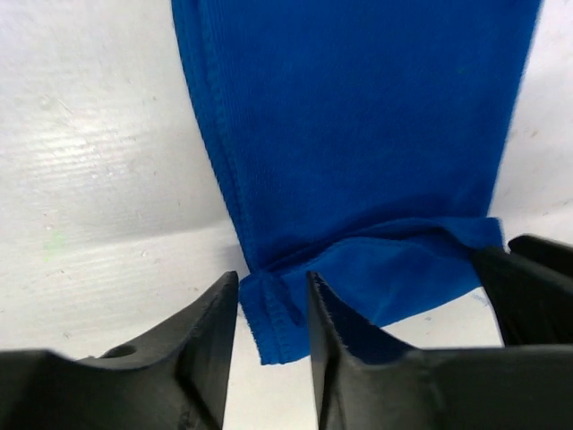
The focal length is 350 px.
Input: Identify whichever of point (133, 320) and point (371, 116) lies farther from the camera.
(a) point (133, 320)
(b) point (371, 116)
Output: (a) point (133, 320)
Input: Identify whichever of point (69, 245) and point (175, 342) lies farther from the camera.
(a) point (69, 245)
(b) point (175, 342)
Output: (a) point (69, 245)
Input: What's the camera's distance to point (306, 148)?
(a) 62 mm
(b) 162 mm
(c) 100 mm
(d) 38 mm
Output: (b) 162 mm
Input: Find out if point (9, 191) is farther than 100 mm from the camera
(a) No
(b) Yes
Output: (b) Yes
Input: Give the 3D distance separating point (9, 191) and point (69, 245).
(a) 33 mm
(b) 18 mm
Output: (a) 33 mm
Input: So how far away from us is point (291, 109) in this picture?
(a) 244 mm
(b) 150 mm
(c) 92 mm
(d) 57 mm
Output: (b) 150 mm
